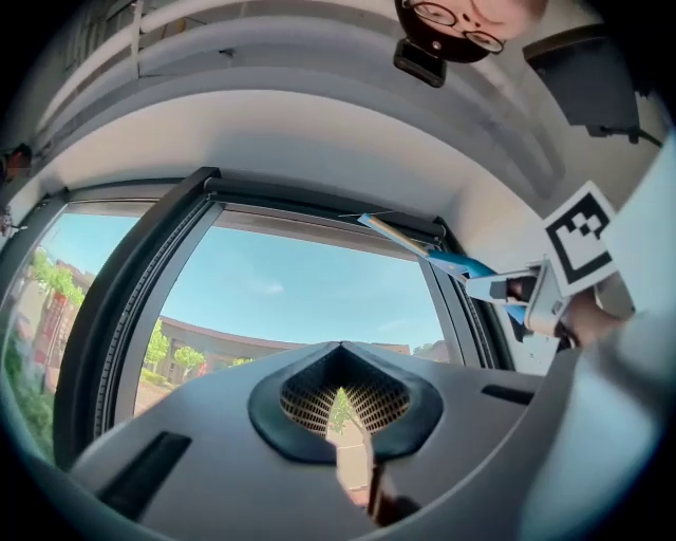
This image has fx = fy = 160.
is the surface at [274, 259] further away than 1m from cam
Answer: No.
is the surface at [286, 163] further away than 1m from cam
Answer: No.
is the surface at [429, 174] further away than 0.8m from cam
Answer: No.
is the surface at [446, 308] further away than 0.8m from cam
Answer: No.
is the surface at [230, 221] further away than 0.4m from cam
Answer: Yes.
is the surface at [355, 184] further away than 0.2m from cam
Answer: Yes.
